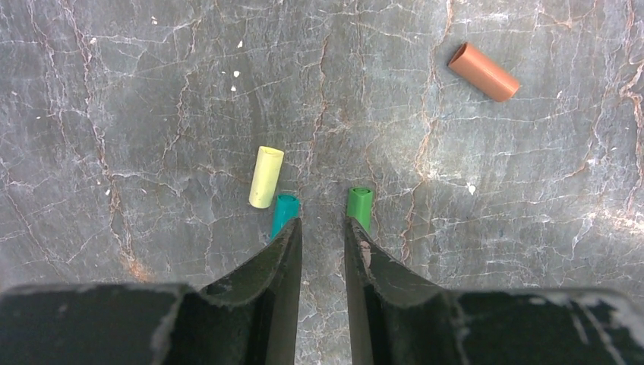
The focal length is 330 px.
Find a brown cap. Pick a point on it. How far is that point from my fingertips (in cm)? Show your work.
Where the fingertips would meet: pixel (322, 224), depth ≈ 14.9 cm
Brown cap: pixel (477, 68), depth ≈ 14.3 cm
Ahead = object depth - fingertip depth = 14.3 - 14.9 = -0.6 cm
Right of the fingertips ≈ 6.8 cm
Down from the fingertips ≈ -6.9 cm
Straight-line distance = √(ahead² + right² + down²) = √((-0.6)² + 6.8² + (-6.9)²) = 9.7 cm
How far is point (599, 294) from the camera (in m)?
0.035
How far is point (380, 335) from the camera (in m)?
0.057
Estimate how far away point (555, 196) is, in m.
0.168
